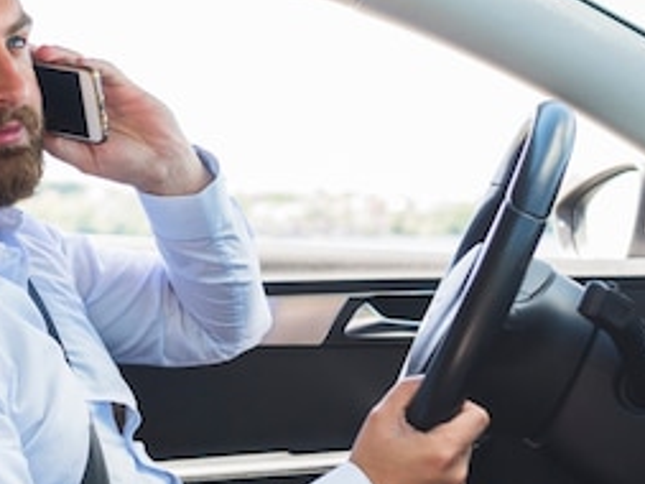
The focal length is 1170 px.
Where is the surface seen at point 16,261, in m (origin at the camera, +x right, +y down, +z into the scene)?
(-0.40, 0.02, 1.50)

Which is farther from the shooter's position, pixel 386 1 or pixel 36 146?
pixel 386 1

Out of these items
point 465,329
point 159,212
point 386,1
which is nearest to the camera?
point 465,329

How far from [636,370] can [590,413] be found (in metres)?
0.08

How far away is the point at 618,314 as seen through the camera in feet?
4.73

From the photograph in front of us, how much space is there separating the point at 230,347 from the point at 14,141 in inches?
24.2

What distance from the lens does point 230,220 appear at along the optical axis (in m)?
1.79

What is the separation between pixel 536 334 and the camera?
1538mm

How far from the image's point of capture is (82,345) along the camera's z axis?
1586 millimetres

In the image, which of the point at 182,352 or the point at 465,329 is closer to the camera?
the point at 465,329

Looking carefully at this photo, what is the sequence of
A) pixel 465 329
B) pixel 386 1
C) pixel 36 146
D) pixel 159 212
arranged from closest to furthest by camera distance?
pixel 465 329 → pixel 36 146 → pixel 159 212 → pixel 386 1

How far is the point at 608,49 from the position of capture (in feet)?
6.82

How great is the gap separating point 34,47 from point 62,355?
18.7 inches

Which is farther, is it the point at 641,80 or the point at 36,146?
the point at 641,80

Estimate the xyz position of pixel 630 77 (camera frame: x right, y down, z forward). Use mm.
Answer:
(524, -281, 2091)

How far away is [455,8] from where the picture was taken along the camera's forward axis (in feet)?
6.79

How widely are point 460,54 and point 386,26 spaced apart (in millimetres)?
139

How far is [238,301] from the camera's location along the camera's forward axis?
1.83 metres

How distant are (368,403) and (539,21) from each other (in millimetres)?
781

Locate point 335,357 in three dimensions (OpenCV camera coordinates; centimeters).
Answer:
(2, 23, 229)

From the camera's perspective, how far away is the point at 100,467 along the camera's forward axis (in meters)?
1.37

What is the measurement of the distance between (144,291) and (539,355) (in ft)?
2.20

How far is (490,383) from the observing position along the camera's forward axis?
5.16 feet
